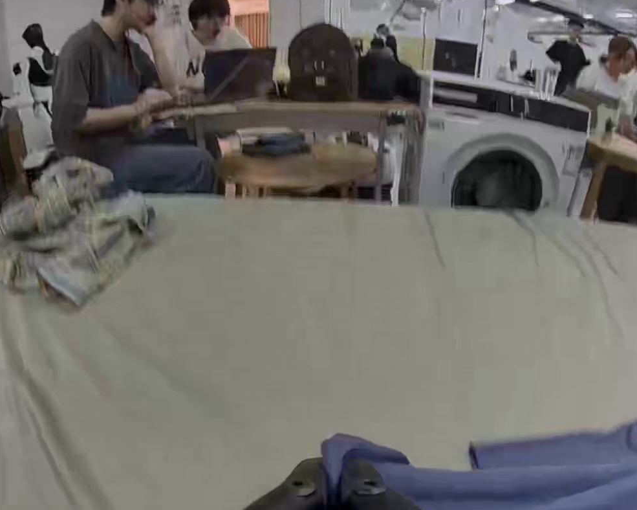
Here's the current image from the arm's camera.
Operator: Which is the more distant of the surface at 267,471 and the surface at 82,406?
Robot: surface at 82,406
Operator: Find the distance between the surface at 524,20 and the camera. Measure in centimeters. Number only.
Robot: 572.8
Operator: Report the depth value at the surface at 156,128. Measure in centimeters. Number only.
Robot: 129.6
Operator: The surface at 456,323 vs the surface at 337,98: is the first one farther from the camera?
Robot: No
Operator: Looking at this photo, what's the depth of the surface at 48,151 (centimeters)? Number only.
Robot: 276.8
